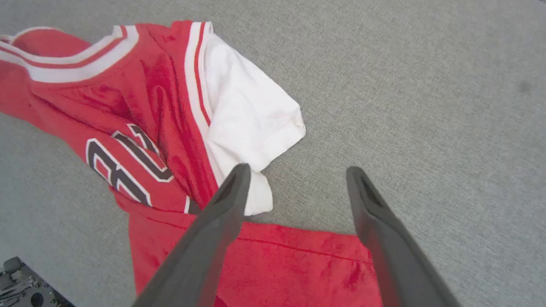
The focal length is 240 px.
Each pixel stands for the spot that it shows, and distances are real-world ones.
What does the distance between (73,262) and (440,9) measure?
39.4cm

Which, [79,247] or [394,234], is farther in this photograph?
[79,247]

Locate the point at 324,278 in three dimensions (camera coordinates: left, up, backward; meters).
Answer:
(-0.038, -0.090, -0.175)

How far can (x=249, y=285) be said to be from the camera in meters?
0.18

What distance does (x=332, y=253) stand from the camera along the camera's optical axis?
0.18 metres

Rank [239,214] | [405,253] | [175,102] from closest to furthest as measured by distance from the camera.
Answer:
[405,253] < [239,214] < [175,102]

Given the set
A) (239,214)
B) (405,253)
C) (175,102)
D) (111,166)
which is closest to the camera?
(405,253)

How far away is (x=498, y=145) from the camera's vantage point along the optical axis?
0.596 feet

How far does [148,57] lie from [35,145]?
0.14 metres

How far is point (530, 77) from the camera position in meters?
0.19

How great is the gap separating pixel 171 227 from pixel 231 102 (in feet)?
0.32

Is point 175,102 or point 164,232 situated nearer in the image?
point 164,232

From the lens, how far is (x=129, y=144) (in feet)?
0.57

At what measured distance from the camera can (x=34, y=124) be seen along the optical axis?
0.691ft

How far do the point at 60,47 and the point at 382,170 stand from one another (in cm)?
25.4

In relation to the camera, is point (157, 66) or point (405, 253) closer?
point (405, 253)

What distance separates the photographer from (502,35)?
204 mm

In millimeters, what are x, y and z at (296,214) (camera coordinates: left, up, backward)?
(-18, -47, -186)

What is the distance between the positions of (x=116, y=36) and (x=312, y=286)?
233 mm

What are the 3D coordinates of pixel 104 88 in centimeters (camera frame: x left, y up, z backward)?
(12.0, 4.7, -17.9)

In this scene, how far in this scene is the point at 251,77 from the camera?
195 mm

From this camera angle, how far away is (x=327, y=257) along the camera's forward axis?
177 millimetres

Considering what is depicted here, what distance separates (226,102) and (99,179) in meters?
0.13
